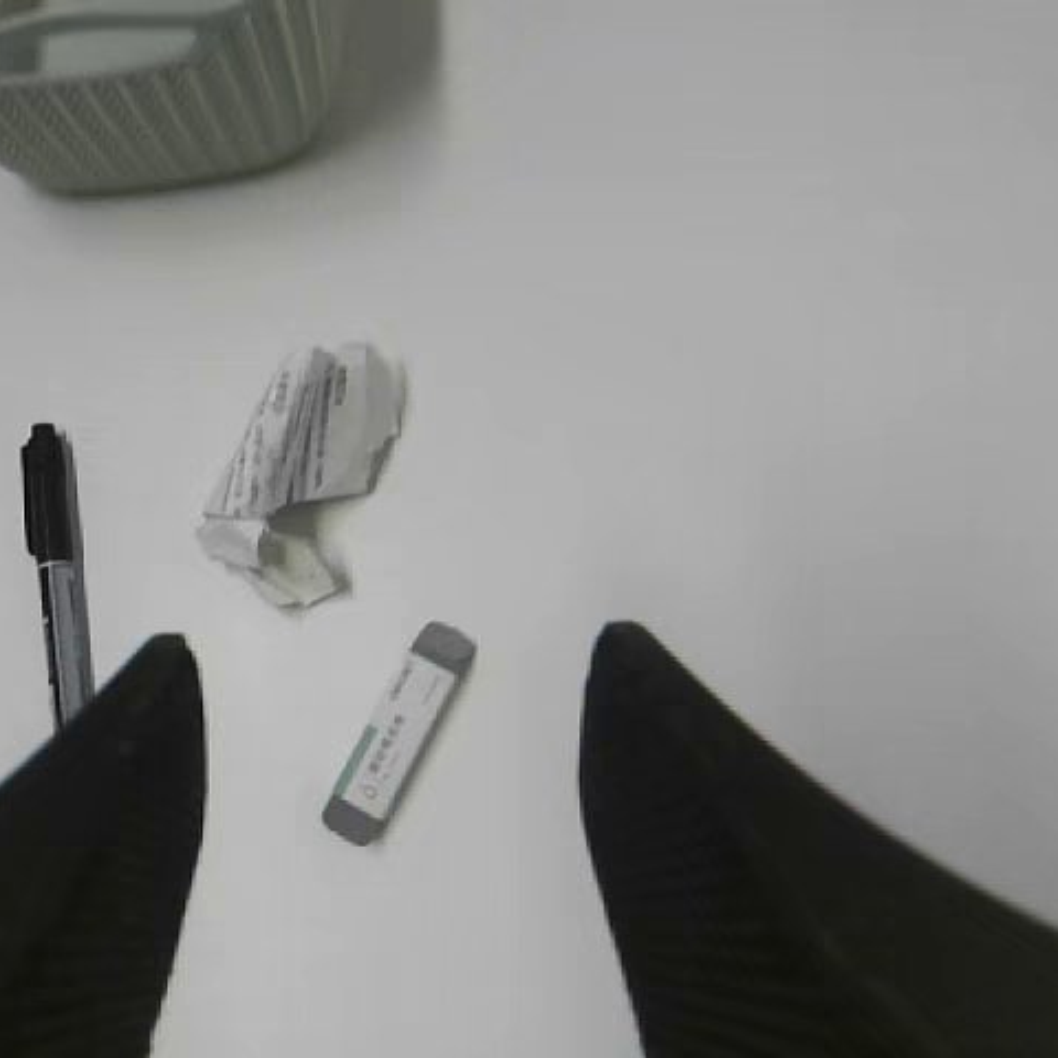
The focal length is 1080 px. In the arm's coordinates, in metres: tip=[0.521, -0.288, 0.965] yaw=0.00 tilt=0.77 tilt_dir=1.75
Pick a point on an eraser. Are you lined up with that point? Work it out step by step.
Eraser: at (384, 759)
Spot straight below the gripper: (504, 793)
Offset right in the picture ~ -0.032 m
Offset up in the picture ~ 0.009 m
Picture right, in the arm's axes = (cos(yaw), sin(yaw)) = (cos(0.00), sin(0.00)) = (1.000, 0.000)
Picture up, in the arm's axes = (-sin(yaw), cos(yaw)) = (0.000, 1.000)
Move = offset right * picture right + offset up * picture up = -0.032 * (1.000, 0.000) + 0.009 * (0.000, 1.000) = (-0.032, 0.009) m
Target = tip + move = (0.521, -0.288) + (-0.032, 0.009) = (0.489, -0.279) m
Distance to move = sqrt((-0.032)**2 + 0.009**2) = 0.033 m
Lined up (within 0.02 m)? 0.033 >= 0.02, so no
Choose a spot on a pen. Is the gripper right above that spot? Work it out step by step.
Pen: at (51, 512)
Spot straight below the gripper: (504, 793)
Offset right in the picture ~ -0.136 m
Offset up in the picture ~ 0.087 m
Picture right, in the arm's axes = (cos(yaw), sin(yaw)) = (cos(0.00), sin(0.00)) = (1.000, 0.000)
Picture up, in the arm's axes = (-sin(yaw), cos(yaw)) = (0.000, 1.000)
Move = offset right * picture right + offset up * picture up = -0.136 * (1.000, 0.000) + 0.087 * (0.000, 1.000) = (-0.136, 0.087) m
Target = tip + move = (0.521, -0.288) + (-0.136, 0.087) = (0.385, -0.201) m
Distance to move = sqrt((-0.136)**2 + 0.087**2) = 0.161 m
Lined up (within 0.02 m)? 0.161 >= 0.02, so no
